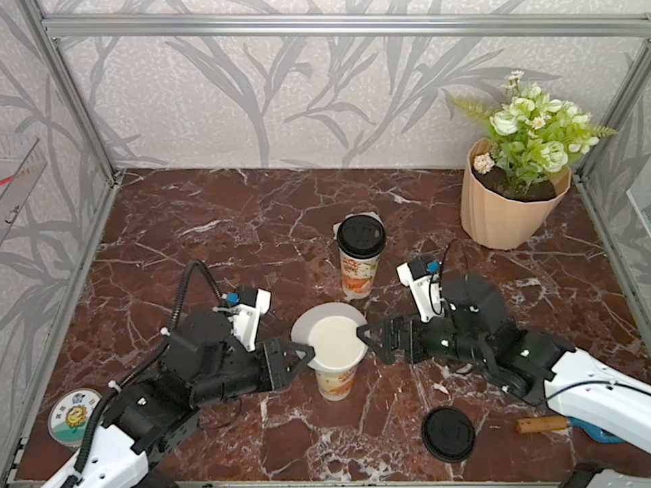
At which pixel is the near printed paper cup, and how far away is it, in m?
(359, 273), 0.919 m
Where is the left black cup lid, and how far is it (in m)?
(358, 236), 0.881 m
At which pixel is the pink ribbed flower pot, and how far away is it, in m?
(496, 212), 0.972 m
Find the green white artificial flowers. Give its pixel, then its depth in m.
(532, 135), 0.855 m
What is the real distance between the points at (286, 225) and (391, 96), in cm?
37.3
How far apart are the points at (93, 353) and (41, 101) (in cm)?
50.7
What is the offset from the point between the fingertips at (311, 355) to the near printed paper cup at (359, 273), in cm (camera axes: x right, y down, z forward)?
8.4, -10.0, 17.5
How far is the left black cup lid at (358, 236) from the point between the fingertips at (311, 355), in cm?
23.3
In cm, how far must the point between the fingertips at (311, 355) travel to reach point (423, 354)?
16.4
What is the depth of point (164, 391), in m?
0.600
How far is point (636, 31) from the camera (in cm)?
96.0
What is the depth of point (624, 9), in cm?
95.7
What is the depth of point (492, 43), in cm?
102.6
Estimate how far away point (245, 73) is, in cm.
106.9
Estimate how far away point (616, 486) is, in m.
0.613
